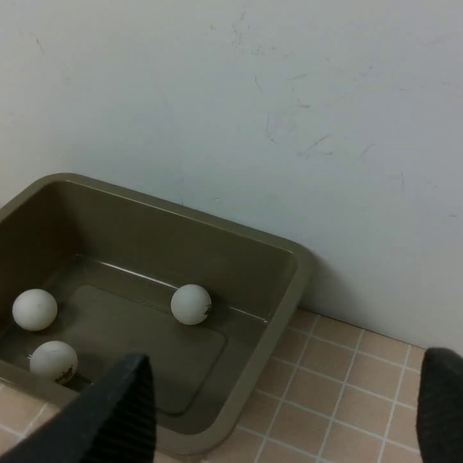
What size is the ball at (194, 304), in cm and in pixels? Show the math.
Actual span ≈ 3.9 cm
Edge pixels: (170, 304), (211, 304)
Span in the image = 211 - 170 = 41 px
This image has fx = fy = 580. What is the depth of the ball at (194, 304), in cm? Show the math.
Distance = focal length · actual span / span in the image = 580 · 3.9 / 41 = 55.2 cm
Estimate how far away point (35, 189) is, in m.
0.591
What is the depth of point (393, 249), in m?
0.521
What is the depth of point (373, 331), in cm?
59.9
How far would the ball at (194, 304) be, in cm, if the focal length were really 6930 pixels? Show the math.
Distance = focal length · actual span / span in the image = 6930 · 3.9 / 41 = 659.2 cm
